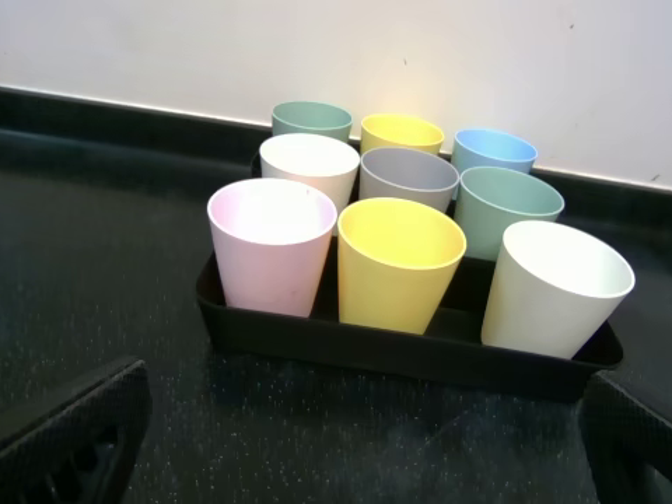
**The surface at [87, 279] and the wall at [534, 70]: distance? Tell me briefly.**
Estimated: 42.8 cm.

**The surface at [382, 356] and the surface at [567, 121]: distance? Tell me briefly.**
Estimated: 32.9 cm.

**The surface at [440, 326] and the surface at [494, 38]: distance? Tell me briefly.**
Estimated: 27.4 cm.

**The surface at [639, 181] and the surface at [163, 455]: distance? Tell me briefly.**
Estimated: 50.6 cm.

**Range to the surface at [163, 455]? Answer in a sentence.**
The camera is 23.2 cm from the surface at [163, 455].

**please estimate depth for the wall at [534, 70]
Tell me briefly.**
Approximately 42.6 cm.

**Is the surface at [494, 38] less than 70 cm away from where the picture was taken? True or false?**
True

**Tell me the distance from the camera to the surface at [382, 356]. Tell me briefly.**
About 27.4 cm from the camera.

